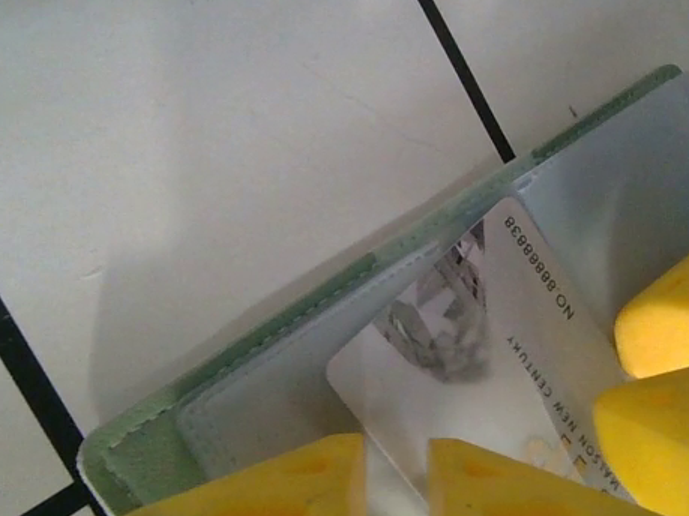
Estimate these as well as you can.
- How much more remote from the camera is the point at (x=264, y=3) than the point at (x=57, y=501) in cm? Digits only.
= 2.5
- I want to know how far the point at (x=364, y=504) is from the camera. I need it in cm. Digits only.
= 9.0
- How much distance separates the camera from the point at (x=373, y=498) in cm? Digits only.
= 9.6
